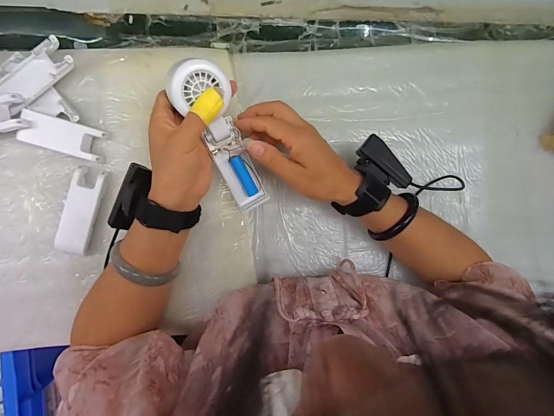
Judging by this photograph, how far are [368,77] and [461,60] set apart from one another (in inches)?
5.28

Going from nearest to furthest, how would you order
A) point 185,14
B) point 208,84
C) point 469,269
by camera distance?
1. point 208,84
2. point 469,269
3. point 185,14

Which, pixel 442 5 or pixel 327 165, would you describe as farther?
pixel 442 5

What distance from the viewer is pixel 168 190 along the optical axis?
1.001 ft

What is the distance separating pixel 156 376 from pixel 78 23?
0.42 m

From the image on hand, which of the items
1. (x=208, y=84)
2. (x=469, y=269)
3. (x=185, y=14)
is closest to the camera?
(x=208, y=84)

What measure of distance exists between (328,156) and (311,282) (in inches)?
5.65

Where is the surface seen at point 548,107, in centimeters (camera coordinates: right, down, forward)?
(37.4, -13.9, 43.6)

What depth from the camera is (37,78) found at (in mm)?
371

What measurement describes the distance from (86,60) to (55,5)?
0.09 meters

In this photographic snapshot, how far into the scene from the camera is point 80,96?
1.257 feet

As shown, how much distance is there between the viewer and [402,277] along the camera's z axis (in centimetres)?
41.5

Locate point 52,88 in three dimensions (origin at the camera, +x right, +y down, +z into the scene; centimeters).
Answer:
(-26.9, -14.3, 37.8)

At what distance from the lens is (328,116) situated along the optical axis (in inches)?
16.55

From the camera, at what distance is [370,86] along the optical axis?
42.4cm

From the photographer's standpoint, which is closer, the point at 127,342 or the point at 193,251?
the point at 127,342

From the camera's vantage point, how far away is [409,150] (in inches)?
16.80

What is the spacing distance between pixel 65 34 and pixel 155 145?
224mm

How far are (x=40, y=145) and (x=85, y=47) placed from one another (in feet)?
0.44

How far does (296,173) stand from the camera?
0.33m

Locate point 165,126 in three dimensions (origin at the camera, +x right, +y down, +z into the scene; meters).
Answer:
(-0.109, -0.079, 0.308)

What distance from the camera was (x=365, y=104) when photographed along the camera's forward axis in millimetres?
426

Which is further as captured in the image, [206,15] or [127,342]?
[206,15]
